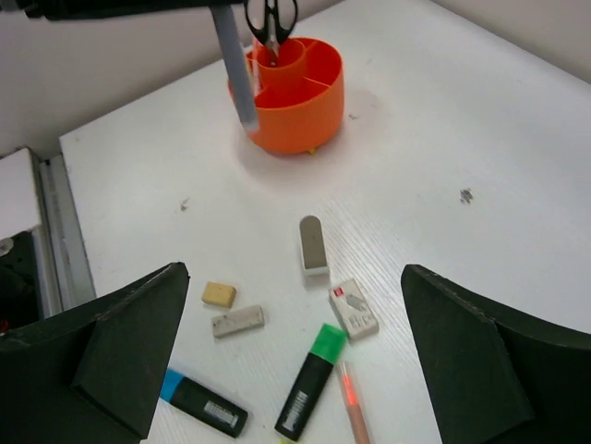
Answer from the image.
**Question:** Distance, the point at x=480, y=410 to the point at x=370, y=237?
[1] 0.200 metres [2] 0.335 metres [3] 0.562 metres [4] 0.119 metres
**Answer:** 2

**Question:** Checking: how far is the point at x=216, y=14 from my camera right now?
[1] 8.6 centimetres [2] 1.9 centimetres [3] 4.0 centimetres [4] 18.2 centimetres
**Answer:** 4

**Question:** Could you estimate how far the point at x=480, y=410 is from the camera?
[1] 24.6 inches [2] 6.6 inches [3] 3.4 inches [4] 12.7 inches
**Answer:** 3

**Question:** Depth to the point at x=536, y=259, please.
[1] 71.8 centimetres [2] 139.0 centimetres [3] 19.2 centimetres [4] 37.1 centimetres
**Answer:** 4

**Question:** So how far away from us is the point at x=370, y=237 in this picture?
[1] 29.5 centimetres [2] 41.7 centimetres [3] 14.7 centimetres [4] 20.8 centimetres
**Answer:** 2

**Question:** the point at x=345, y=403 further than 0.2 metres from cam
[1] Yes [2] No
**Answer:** 1

